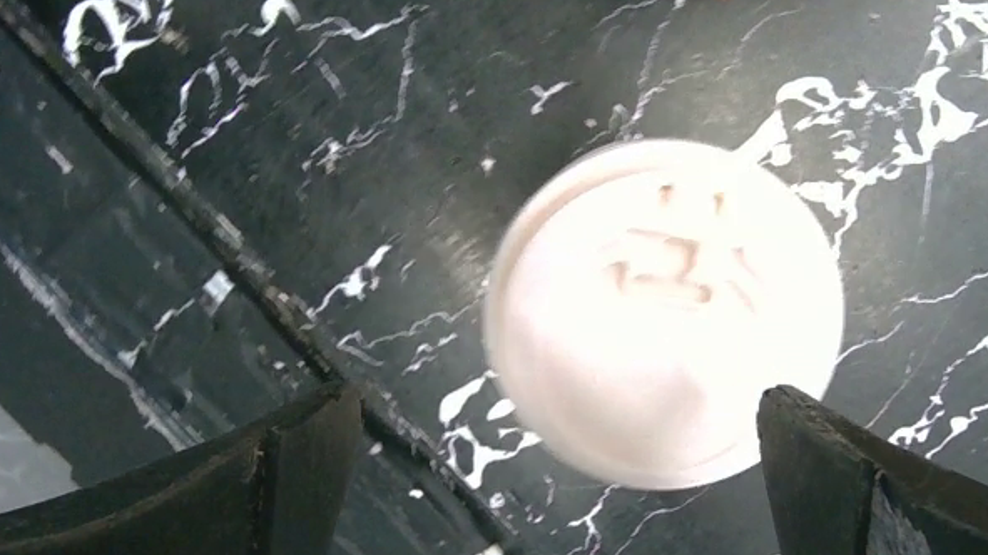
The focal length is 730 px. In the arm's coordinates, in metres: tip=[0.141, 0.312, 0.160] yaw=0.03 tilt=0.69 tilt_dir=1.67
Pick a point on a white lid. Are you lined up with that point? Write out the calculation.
White lid: at (661, 310)
Where the gripper would land if lowered vertically: (567, 357)
Gap right in the image ~ 0.023 m
Gap up in the image ~ 0.012 m
Image right, in the arm's axes = (cos(yaw), sin(yaw)) = (cos(0.03), sin(0.03)) = (1.000, 0.030)
Image up, in the arm's axes = (-sin(yaw), cos(yaw)) = (-0.030, 1.000)
Move = gap right * image right + gap up * image up = 0.023 * (1.000, 0.030) + 0.012 * (-0.030, 1.000) = (0.023, 0.013) m
New position = tip + move = (0.141, 0.312) + (0.023, 0.013) = (0.164, 0.325) m
Distance to move = sqrt(0.023**2 + 0.013**2) = 0.026 m
Lined up (within 0.02 m)? 0.026 >= 0.02, so no
